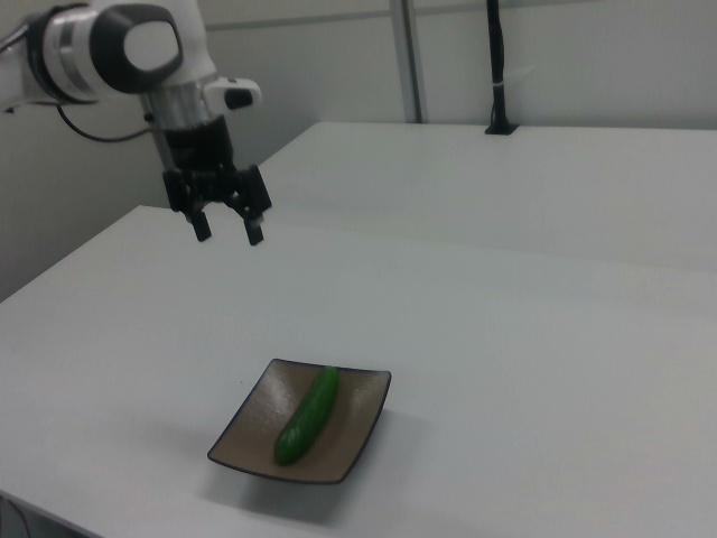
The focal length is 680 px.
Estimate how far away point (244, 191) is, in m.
0.829
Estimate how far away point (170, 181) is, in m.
0.887
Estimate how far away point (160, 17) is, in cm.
70.9
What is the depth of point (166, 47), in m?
0.716
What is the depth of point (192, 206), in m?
0.884
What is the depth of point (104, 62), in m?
0.673
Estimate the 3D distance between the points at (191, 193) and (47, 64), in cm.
23.0
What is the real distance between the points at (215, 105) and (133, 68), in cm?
12.4
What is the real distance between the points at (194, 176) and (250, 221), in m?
0.092
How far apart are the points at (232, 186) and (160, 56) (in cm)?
19.4
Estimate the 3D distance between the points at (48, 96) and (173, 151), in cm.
14.7
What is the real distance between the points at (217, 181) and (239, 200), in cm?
3.5
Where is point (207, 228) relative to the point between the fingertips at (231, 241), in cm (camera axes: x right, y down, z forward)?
-3.6, -1.9, 2.3
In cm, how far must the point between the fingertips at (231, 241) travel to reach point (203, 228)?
4.7
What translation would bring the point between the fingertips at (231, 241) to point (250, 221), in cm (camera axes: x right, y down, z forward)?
3.3, -2.4, -4.7
